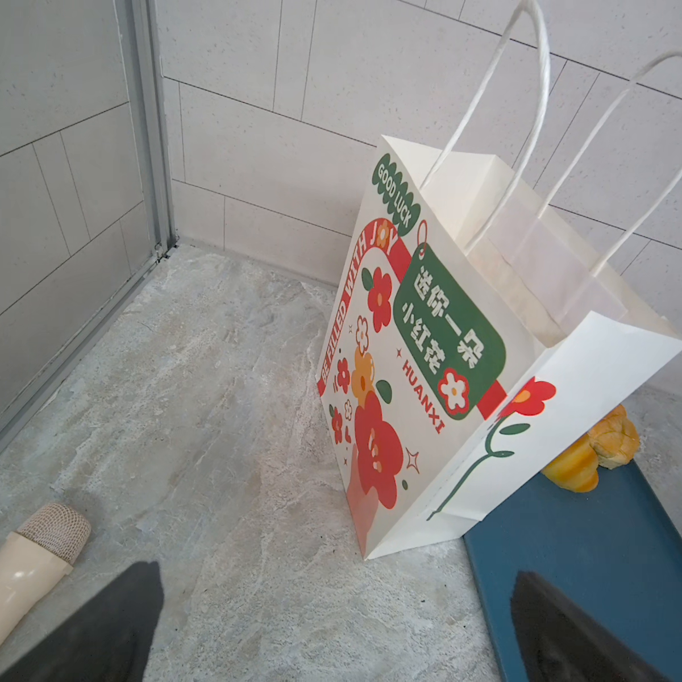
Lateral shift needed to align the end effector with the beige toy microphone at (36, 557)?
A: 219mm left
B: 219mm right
A
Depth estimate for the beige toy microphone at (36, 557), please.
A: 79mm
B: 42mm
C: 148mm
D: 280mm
D
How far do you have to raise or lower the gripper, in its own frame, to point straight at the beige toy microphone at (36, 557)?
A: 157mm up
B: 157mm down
B
